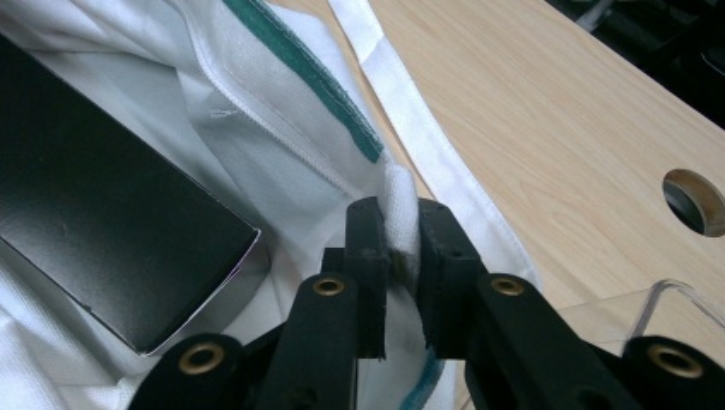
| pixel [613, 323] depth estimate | 19.7 cm. |
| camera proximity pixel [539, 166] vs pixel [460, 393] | Pixel [460, 393]. |
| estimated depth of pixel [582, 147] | 24.4 cm. |
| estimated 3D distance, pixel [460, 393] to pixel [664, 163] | 21.7 cm. |
